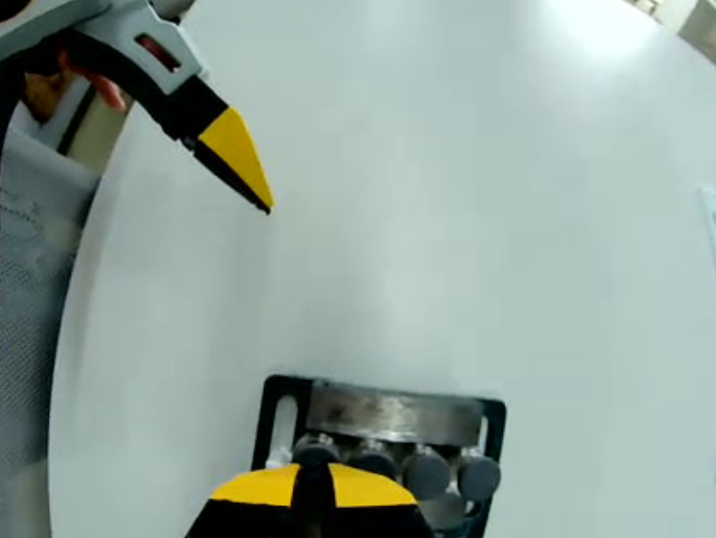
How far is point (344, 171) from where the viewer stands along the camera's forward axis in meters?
0.235

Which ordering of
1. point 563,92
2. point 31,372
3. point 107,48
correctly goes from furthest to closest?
point 563,92, point 31,372, point 107,48

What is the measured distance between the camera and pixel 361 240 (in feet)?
0.718

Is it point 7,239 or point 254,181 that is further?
point 7,239

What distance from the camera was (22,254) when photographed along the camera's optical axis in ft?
0.607

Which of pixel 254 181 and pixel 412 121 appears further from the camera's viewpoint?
pixel 412 121

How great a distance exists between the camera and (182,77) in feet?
0.405

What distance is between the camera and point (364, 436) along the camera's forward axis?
142 mm

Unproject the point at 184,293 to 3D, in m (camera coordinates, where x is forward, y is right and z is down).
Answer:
(0.205, -0.107, 0.014)

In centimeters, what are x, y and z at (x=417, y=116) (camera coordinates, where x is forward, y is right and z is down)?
(25.3, 4.7, -11.4)

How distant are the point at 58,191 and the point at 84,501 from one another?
0.238 meters

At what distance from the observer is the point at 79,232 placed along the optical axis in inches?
9.06

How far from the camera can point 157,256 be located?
0.213 m

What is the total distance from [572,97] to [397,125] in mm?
191

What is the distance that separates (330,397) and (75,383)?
7.26 inches

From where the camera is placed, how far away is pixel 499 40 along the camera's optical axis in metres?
0.295

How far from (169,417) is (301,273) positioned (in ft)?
0.393

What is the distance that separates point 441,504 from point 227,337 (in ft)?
0.482

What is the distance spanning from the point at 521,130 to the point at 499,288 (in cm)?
13.7

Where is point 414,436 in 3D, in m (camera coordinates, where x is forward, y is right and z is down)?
(0.143, 0.026, 0.071)

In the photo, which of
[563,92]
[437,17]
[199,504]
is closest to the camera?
[199,504]

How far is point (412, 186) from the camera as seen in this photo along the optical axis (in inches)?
9.15

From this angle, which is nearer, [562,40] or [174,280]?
[174,280]
